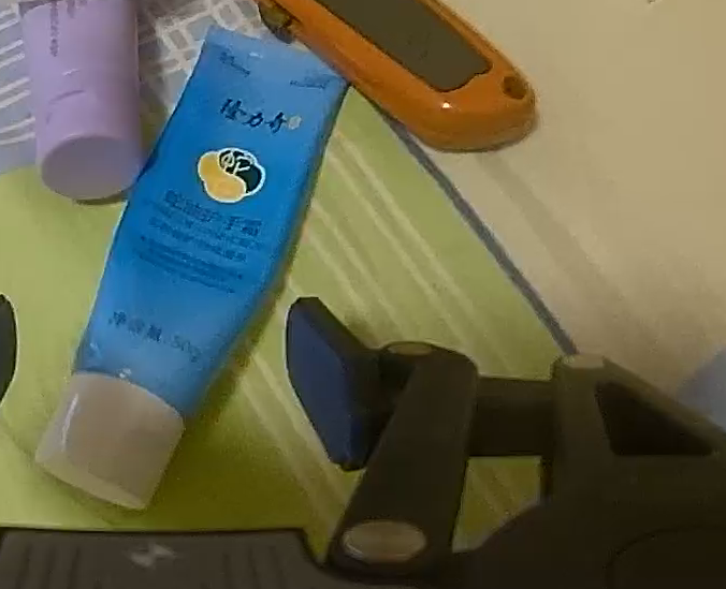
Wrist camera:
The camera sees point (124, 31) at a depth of 208 millimeters.
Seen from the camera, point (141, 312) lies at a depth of 176 millimeters.
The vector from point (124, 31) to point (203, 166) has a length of 46 millimeters.
